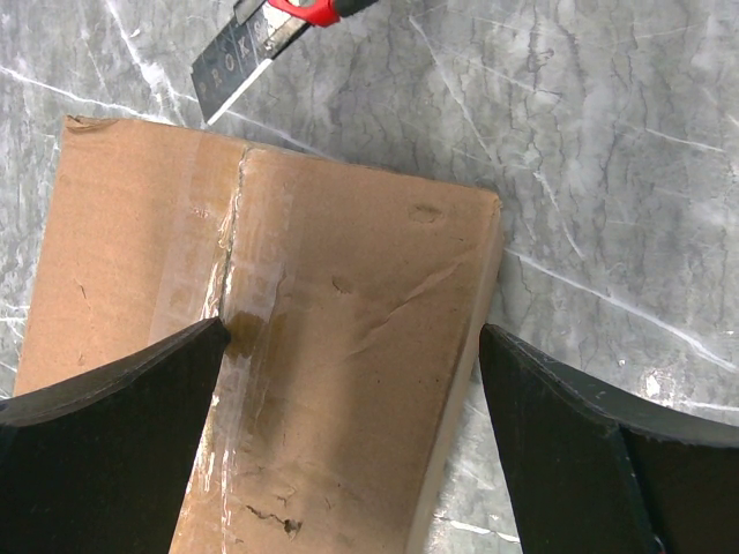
Relative to the camera, the blade at pixel (246,49) sits at a depth of 14.7cm.
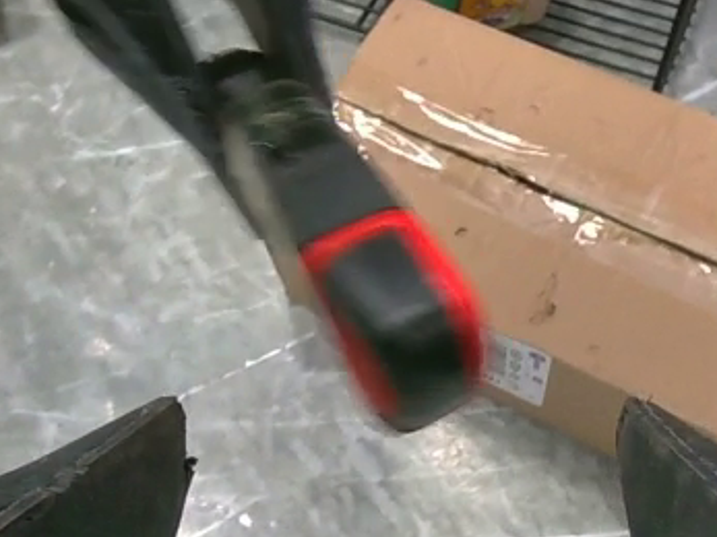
Relative to the camera, the spot at (79,217) sits at a depth of 55.2cm.
